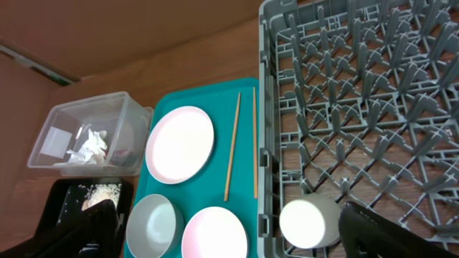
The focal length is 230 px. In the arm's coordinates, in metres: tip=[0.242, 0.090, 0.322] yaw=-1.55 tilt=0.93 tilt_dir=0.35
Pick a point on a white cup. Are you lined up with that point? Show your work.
White cup: pixel (310, 214)
Going straight down, the gripper lands at: (301, 227)
Gap right in the picture ≈ 0.012 m
Gap up in the picture ≈ 0.015 m
Picture right, in the arm's axes = (cos(yaw), sin(yaw)) = (cos(-1.55), sin(-1.55)) = (0.021, -1.000)
Picture up, in the arm's axes = (-sin(yaw), cos(yaw)) = (1.000, 0.021)
Move = gap right × picture right + gap up × picture up = 0.012 × (0.021, -1.000) + 0.015 × (1.000, 0.021) = (0.015, -0.012) m
New position = tip + move = (0.242, 0.090) + (0.015, -0.012) = (0.257, 0.078) m
Length of the move = √(0.015² + (-0.012)²) = 0.019 m
Lined up (within 0.02 m)? 0.019 < 0.02, so yes
